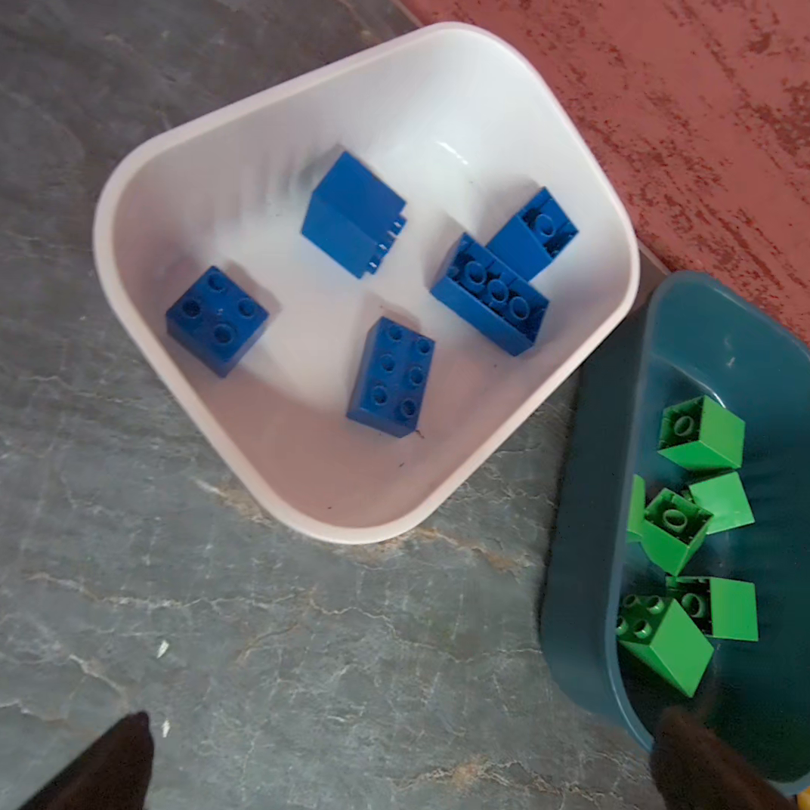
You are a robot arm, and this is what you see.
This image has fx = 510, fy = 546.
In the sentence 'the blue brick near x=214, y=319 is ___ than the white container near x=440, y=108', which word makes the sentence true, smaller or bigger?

Smaller.

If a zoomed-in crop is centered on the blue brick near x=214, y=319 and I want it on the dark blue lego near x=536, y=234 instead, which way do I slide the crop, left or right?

Right.

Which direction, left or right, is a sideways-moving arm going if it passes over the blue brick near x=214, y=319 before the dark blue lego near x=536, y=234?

Right.

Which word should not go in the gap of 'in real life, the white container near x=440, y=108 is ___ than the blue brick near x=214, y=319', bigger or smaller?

Smaller.

